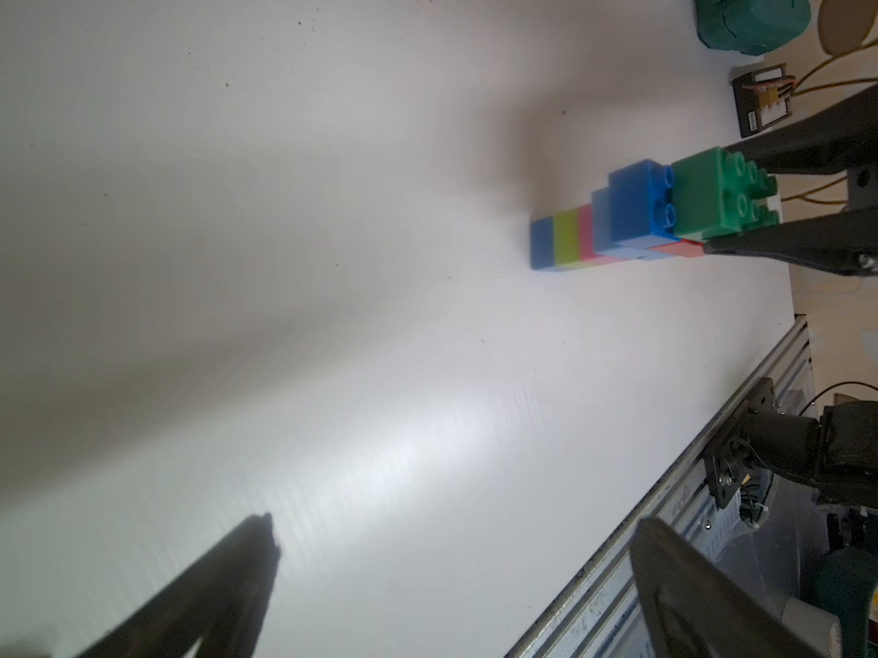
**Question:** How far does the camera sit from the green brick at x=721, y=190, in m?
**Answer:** approx. 0.156 m

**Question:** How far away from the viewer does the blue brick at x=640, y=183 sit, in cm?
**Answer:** approx. 17.4 cm

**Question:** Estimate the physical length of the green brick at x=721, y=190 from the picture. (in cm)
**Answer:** approx. 5.2 cm

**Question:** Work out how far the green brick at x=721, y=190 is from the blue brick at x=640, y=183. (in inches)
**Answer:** approx. 1.3 in

